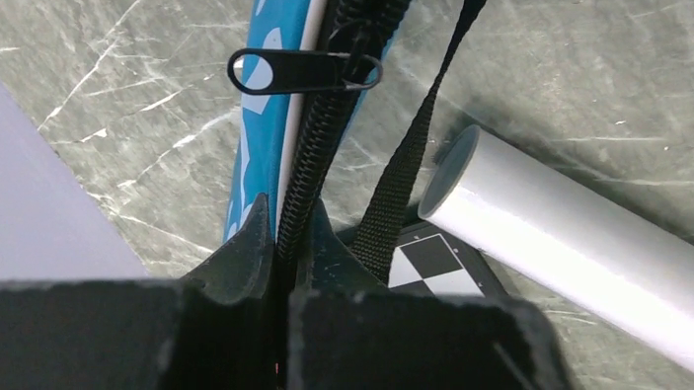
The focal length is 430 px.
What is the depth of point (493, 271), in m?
0.33
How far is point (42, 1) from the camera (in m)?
0.36
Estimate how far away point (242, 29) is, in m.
0.30
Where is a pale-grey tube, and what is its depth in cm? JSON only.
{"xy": [561, 234], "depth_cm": 23.5}
